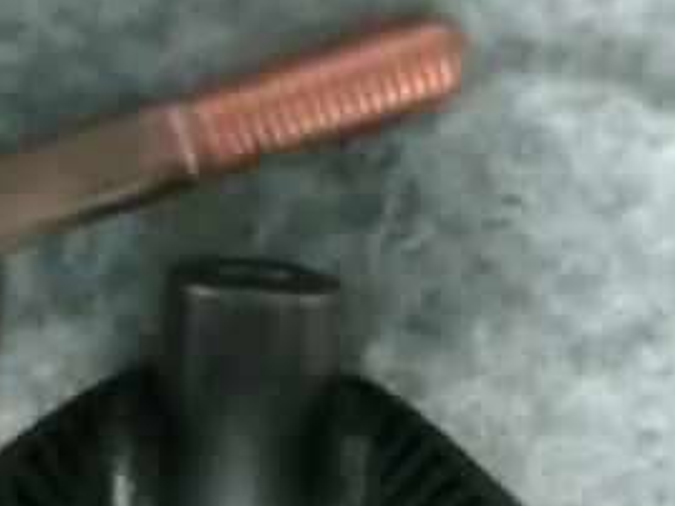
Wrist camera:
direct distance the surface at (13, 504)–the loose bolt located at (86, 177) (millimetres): 31
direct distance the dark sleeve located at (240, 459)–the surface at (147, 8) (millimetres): 46
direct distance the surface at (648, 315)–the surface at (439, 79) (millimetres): 35
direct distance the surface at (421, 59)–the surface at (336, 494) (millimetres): 43
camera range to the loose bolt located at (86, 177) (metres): 0.109
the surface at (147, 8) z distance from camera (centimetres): 11.5
